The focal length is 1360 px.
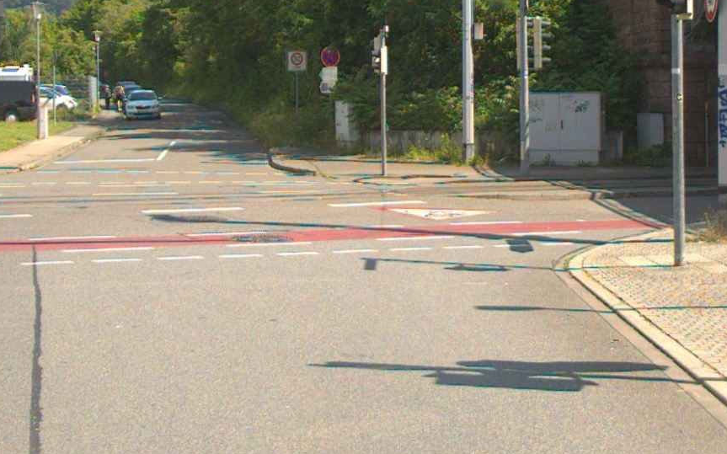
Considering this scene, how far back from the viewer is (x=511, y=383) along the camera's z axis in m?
8.03

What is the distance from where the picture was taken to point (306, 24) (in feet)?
131

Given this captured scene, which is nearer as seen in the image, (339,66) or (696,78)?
(696,78)

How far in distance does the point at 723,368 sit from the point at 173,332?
378 centimetres

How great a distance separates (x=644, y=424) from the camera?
700cm

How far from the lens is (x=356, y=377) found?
8.22 meters

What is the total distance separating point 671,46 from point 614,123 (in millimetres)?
2392

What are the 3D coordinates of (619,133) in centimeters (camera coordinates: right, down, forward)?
(643, -223, 3390)

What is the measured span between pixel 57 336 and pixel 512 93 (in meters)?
27.8

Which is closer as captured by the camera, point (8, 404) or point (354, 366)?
point (8, 404)

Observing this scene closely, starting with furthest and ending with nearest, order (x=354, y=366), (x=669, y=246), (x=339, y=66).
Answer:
(x=339, y=66) → (x=669, y=246) → (x=354, y=366)

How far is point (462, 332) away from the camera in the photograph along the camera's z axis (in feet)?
32.7

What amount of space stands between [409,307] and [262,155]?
91.1 ft

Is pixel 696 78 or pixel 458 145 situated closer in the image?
pixel 696 78

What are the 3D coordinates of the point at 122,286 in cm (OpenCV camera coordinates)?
(-214, 50, 1223)

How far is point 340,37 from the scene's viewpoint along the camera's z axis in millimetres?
40877

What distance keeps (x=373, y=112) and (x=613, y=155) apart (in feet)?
21.7

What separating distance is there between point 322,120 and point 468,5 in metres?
8.13

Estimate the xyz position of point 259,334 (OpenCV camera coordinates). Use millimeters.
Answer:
(-732, 721, 9723)

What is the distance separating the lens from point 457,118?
118 feet

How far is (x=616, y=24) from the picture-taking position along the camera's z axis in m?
37.3

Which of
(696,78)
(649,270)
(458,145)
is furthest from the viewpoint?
(458,145)

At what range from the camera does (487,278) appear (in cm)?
1325
